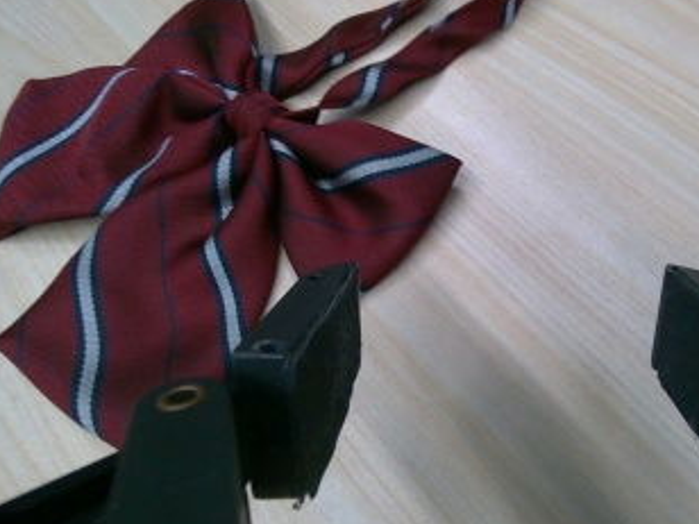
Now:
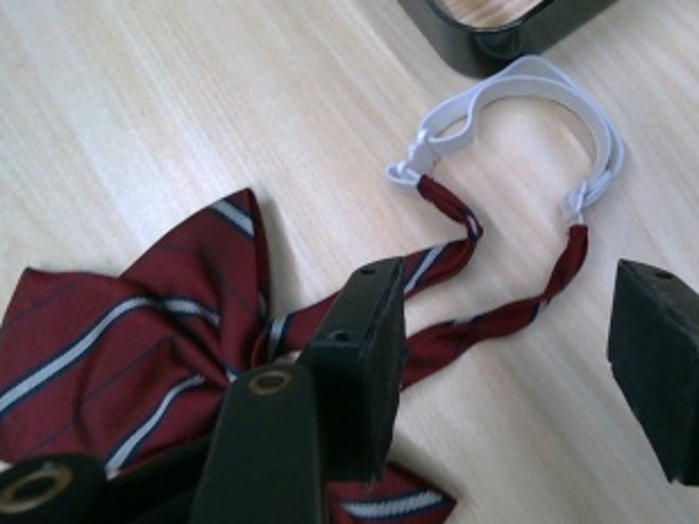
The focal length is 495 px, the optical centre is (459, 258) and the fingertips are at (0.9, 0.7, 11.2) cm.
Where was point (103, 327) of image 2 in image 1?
[100, 99]
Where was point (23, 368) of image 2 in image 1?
[23, 146]
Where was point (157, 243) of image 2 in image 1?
[154, 36]
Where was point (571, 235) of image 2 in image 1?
out of view
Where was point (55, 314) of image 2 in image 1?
[53, 104]
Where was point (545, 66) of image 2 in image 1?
out of view
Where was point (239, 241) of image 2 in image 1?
[231, 8]
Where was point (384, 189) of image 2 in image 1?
out of view
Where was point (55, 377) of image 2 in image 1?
[55, 148]
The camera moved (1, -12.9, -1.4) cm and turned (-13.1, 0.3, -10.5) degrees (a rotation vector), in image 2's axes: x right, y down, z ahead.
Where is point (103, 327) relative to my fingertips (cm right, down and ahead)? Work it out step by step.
Match in image 1: (100, 99)
Lens distortion: small
Corrected for the turn = (100, 99) rotated by (13.1, -0.3, 10.5) degrees = (101, -114)
Parallax in y = -114 - 327 = -441 px
Pixels from centre = -114 - 258 = -372 px
Depth = (focal length * move down - pixels from centre * move ahead) / parallax = (495 * (-12.9) - (-372) * (-1.4)) / (-441) = (-6385.5 - 520.8) / (-441) = -6906.3 / (-441) = 15.7 cm
Right of the camera = (x - centre x) * depth / focal length = (103 - 459) * 15.7 / 495 = -11.3 cm
Down from the camera = (y - centre y) * depth / focal length = (327 - 258) * 15.7 / 495 = 2.2 cm
From the fingertips = (right, down, depth) - fingertips = (-11.3, 2.2, 15.7) - (0.9, 0.7, 11.2) = (-12.2, 1.5, 4.5) cm
Between the fingers? no
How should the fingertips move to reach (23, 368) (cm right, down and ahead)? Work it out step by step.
Match in image 1: (23, 146)
Lens distortion: small
Corrected for the turn = (23, 146) rotated by (13.1, -0.3, 10.5) degrees = (14, -72)
Parallax in y = -72 - 368 = -440 px
Pixels from centre = -72 - 258 = -330 px
Depth = (focal length * move down - pixels from centre * move ahead) / parallax = (495 * (-12.9) - (-330) * (-1.4)) / (-440) = (-6385.5 - 462) / (-440) = -6847.5 / (-440) = 15.6 cm
Right of the camera: about -13.9 cm
Down from the camera: about 3.5 cm
From the fingertips = (right, down, depth) - fingertips = (-13.9, 3.5, 15.6) - (0.9, 0.7, 11.2) = (-14.8, 2.8, 4.4) cm
Between the fingers? no
